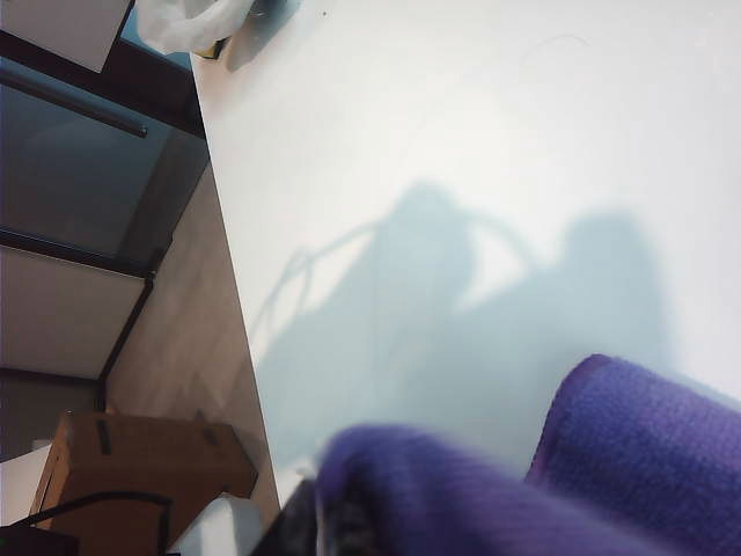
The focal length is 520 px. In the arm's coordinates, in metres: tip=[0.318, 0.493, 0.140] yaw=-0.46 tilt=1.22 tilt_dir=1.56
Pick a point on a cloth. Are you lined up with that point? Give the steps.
Cloth: pixel (637, 446)
Spot straight below the gripper: (604, 508)
Offset right in the picture ≈ 0.022 m
Offset up in the picture ≈ 0.013 m
Picture right, in the arm's axes = (cos(yaw), sin(yaw)) = (cos(-0.46), sin(-0.46)) = (0.896, -0.444)
Picture up, in the arm's axes = (-sin(yaw), cos(yaw)) = (0.444, 0.896)
Move = offset right × picture right + offset up × picture up = 0.022 × (0.896, -0.444) + 0.013 × (0.444, 0.896) = (0.025, 0.002) m
New position = tip + move = (0.318, 0.493) + (0.025, 0.002) = (0.343, 0.495) m
Distance to move = √(0.025² + 0.002²) = 0.025 m
Lined up (within 0.02 m)? 0.025 ≥ 0.02, so no
